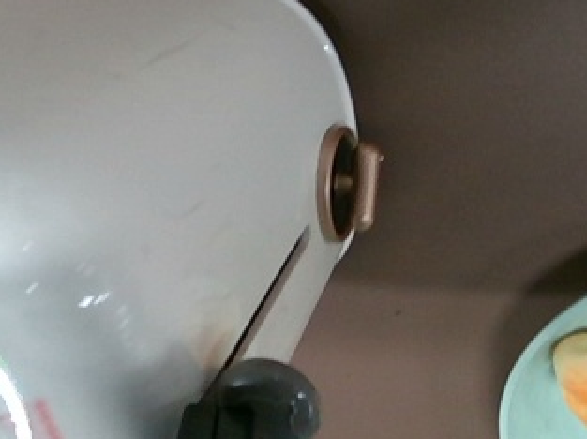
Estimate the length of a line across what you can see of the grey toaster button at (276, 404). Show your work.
Real size ≈ 2.2 cm
Edge pixels: (238, 365), (308, 438)
Size in the image = √((308 − 238)² + (438 − 365)²) = 101 px
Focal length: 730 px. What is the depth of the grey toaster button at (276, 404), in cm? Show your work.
Distance = focal length × real size / size in the image = 730 × 2.2 / 101 = 15.9 cm
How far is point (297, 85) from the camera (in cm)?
22.2
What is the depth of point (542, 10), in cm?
23.5
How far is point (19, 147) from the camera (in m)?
0.155
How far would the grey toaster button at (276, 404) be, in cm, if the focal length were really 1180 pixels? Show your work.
Distance = focal length × real size / size in the image = 1180 × 2.2 / 101 = 25.7 cm
